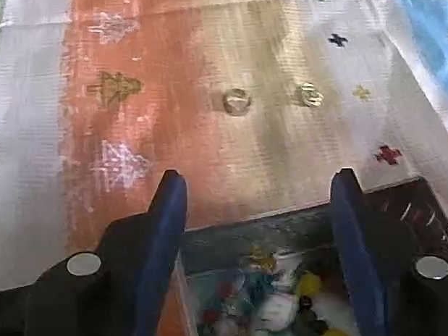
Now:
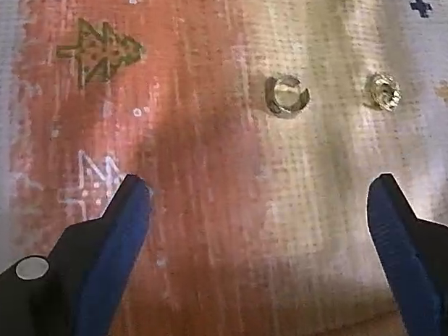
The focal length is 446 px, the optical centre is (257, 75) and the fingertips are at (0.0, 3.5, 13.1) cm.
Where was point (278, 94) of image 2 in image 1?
[232, 102]
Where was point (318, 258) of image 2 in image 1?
[268, 199]
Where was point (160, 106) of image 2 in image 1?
[155, 115]
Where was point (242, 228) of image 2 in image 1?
[210, 181]
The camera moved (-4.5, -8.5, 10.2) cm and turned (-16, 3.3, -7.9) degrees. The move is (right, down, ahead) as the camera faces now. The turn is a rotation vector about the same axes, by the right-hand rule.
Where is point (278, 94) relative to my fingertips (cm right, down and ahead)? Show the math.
Same point in image 1: (232, 102)
Lens distortion: small
Without the rotation = (232, 102) rotated by (16, -3.3, 7.9) degrees = (210, -30)
Shift in y = -30 - 94 = -124 px
Pixels from centre = -30 - 75 = -105 px
Depth = (focal length · move down - pixels from centre · move ahead) / shift = (446 · (-8.5) - (-105) · 10.2) / (-124) = (-3791 - (-1071)) / (-124) = -2720 / (-124) = 21.9 cm
Right of the camera = (x - centre x) · depth / focal length = (278 - 257) · 21.9 / 446 = 1.0 cm
Down from the camera = (y - centre y) · depth / focal length = (94 - 75) · 21.9 / 446 = 0.9 cm
Offset = (right, down, depth) - fingertips = (1.0, 0.9, 21.9) - (0.0, 3.5, 13.1) = (1.0, -2.6, 8.8) cm
Would closing now pinch that exact spot? no
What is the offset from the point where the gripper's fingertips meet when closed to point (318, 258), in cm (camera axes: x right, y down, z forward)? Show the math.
Same point in image 1: (268, 199)
Lens distortion: significant, but it mostly cancels in the depth
Without the rotation = (268, 199) rotated by (16, -3.3, 7.9) degrees = (234, 70)
Shift in y = 70 - 258 = -188 px
Pixels from centre = 70 - 75 = -5 px
Depth = (focal length · move down - pixels from centre · move ahead) / shift = (446 · (-8.5) - (-5) · 10.2) / (-188) = (-3791 - (-51)) / (-188) = -3740 / (-188) = 19.9 cm
Right of the camera ≈ 2.9 cm
Down from the camera ≈ 8.7 cm
Offset = (right, down, depth) - fingertips = (2.9, 8.7, 19.9) - (0.0, 3.5, 13.1) = (2.9, 5.2, 6.8) cm
Would closing now pinch that exact spot? no
